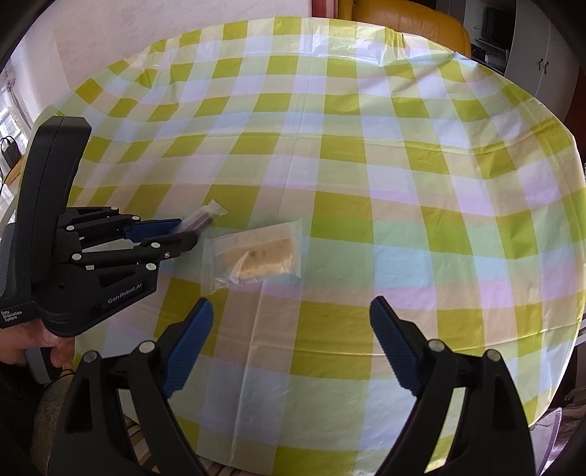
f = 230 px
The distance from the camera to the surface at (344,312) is one hundred fifty-nine millimetres.
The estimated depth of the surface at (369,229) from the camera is one hundred ninety-seven millimetres.
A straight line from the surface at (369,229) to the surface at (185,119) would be three hundred fifty-nine millimetres long.
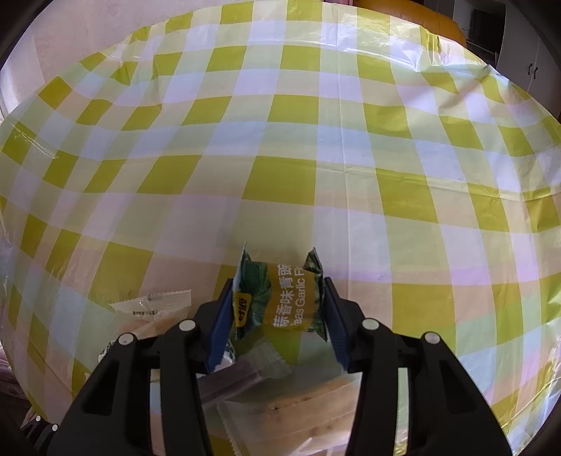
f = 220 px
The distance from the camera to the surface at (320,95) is two hundred thirty-two millimetres.
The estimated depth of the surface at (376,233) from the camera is one hundred forty-nine millimetres.
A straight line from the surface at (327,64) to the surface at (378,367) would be three hundred forty-two millimetres long.
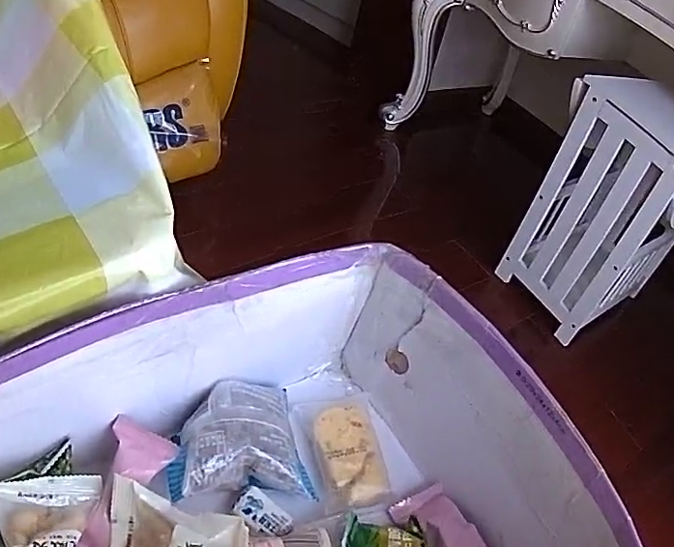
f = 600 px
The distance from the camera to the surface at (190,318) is two hundred eighty-seven millimetres.
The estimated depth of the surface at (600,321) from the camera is one thousand two hundred eighty-four millimetres.
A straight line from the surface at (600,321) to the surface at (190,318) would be one thousand two hundred eight millimetres long.
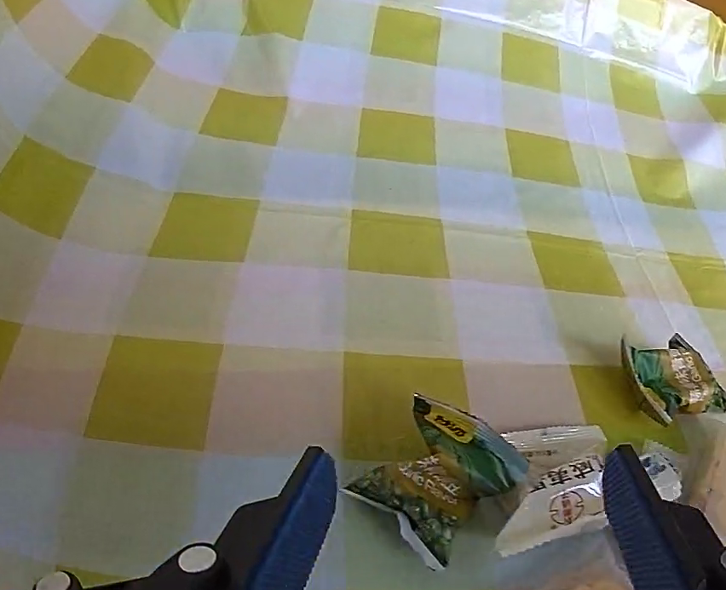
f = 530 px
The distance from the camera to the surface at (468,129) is three hundred ninety millimetres.
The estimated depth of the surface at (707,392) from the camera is two hundred twenty-one millimetres.
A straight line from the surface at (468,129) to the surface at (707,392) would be two hundred sixty-three millimetres long.
